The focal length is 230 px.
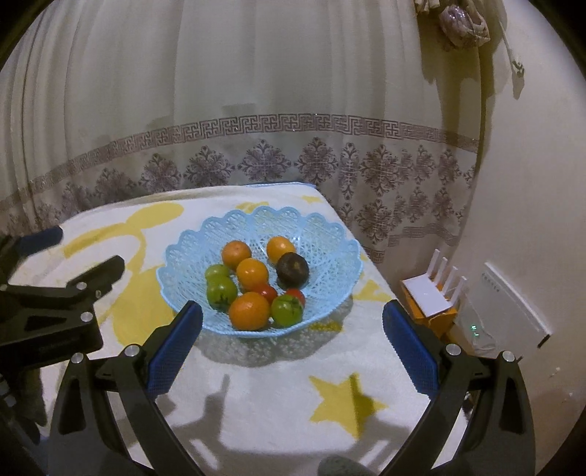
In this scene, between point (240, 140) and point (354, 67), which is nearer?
point (354, 67)

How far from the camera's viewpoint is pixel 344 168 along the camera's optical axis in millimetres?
545

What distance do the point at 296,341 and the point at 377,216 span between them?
0.536 m

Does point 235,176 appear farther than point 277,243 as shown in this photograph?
Yes

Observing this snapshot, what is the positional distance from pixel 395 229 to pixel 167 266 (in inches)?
29.96

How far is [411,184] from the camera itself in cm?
70.8

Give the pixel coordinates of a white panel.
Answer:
[512, 303]

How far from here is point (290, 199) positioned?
17.99 inches

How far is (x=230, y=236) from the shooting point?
0.310 metres

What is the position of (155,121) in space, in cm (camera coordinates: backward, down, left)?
(-47.0, -32.3, 36.8)

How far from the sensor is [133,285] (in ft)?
0.864

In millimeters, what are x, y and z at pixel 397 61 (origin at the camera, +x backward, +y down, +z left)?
(-403, -473, -283)

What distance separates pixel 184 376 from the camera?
163 millimetres

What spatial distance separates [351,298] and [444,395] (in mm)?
203

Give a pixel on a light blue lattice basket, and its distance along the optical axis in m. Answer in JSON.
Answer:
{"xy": [329, 238], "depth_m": 0.282}

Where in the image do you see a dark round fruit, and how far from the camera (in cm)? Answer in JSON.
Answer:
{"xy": [292, 270], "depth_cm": 24.9}

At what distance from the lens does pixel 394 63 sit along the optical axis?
40.9cm

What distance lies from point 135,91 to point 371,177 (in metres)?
0.719

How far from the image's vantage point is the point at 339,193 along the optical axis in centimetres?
59.2

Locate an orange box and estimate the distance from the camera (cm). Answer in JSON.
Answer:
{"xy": [441, 322], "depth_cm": 75.7}

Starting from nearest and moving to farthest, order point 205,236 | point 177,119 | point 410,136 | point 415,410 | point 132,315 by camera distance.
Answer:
point 415,410 → point 132,315 → point 205,236 → point 177,119 → point 410,136
